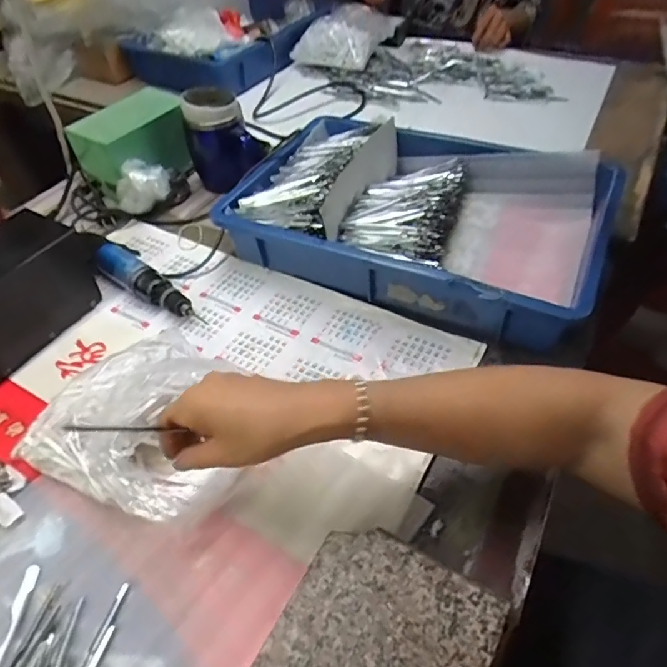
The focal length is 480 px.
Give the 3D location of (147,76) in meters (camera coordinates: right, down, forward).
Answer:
(-0.430, -0.595, 1.114)

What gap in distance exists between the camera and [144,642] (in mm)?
351

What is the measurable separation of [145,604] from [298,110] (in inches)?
34.09

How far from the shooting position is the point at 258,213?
1.962 ft

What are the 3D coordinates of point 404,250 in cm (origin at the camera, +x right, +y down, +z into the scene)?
(7.8, -9.2, 52.9)

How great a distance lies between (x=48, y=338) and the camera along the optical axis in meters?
0.555

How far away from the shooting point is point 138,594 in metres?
0.371

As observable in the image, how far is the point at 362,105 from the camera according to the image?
96.2cm

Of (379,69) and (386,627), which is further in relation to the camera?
(379,69)

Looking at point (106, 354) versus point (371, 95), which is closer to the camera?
point (106, 354)

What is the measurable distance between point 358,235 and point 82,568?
42.2 cm

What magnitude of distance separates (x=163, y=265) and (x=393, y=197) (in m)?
0.314

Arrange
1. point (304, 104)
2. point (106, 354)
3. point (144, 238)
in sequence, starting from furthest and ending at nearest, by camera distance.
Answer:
1. point (304, 104)
2. point (144, 238)
3. point (106, 354)

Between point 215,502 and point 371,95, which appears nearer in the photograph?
point 215,502

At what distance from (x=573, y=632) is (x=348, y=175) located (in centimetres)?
54.7

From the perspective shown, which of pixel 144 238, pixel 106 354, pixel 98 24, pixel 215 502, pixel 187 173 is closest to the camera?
pixel 215 502

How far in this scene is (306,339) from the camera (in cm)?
54.3

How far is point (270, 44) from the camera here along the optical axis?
100.8cm

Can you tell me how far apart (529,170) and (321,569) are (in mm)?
551

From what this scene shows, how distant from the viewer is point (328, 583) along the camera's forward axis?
1.118 feet

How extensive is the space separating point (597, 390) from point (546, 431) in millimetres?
45

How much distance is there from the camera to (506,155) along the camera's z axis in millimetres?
635

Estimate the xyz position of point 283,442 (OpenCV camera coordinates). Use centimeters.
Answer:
(-3.4, 7.4, 32.6)
